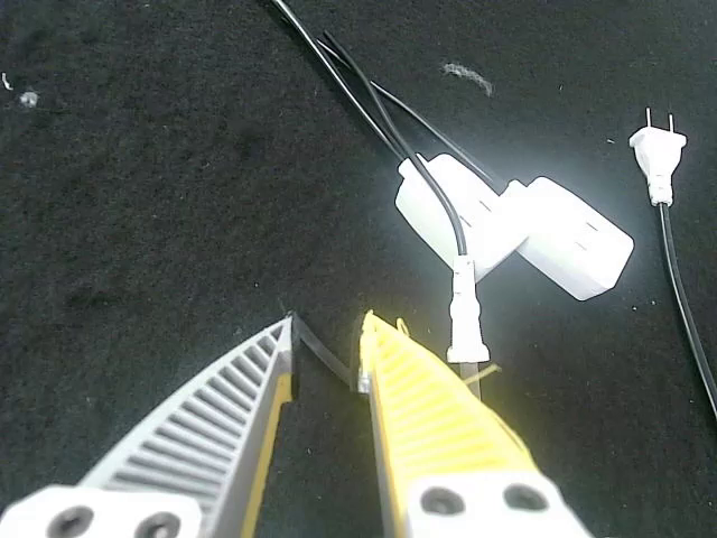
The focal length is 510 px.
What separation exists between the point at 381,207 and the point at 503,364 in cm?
7.8

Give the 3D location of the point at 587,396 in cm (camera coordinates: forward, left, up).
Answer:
(19.9, -9.4, -5.2)

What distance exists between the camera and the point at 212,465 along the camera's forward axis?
82mm

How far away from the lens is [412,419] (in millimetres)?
98

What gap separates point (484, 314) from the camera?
0.20 m

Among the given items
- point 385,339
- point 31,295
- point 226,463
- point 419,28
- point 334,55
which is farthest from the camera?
point 419,28

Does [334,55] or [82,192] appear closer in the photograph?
[82,192]

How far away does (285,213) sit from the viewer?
200 mm

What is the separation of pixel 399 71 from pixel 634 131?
0.12m

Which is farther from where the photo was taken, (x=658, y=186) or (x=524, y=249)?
(x=658, y=186)

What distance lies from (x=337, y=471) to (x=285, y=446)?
19 mm

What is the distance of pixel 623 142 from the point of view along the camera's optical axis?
9.98 inches

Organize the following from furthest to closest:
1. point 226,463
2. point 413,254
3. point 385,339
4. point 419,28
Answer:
point 419,28 > point 413,254 > point 385,339 > point 226,463

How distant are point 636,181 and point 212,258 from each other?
20.1cm

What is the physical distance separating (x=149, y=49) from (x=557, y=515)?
21.9 cm

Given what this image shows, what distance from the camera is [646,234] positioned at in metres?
0.23

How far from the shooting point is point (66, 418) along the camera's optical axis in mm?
158

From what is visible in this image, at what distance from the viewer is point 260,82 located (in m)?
0.22

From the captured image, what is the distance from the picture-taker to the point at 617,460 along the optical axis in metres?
0.19

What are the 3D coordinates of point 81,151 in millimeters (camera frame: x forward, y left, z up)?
(191, 98, 41)

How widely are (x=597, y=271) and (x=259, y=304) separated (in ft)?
0.43

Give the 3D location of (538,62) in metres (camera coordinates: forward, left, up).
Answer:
(0.263, -0.099, 0.102)

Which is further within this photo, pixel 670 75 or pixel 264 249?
pixel 670 75
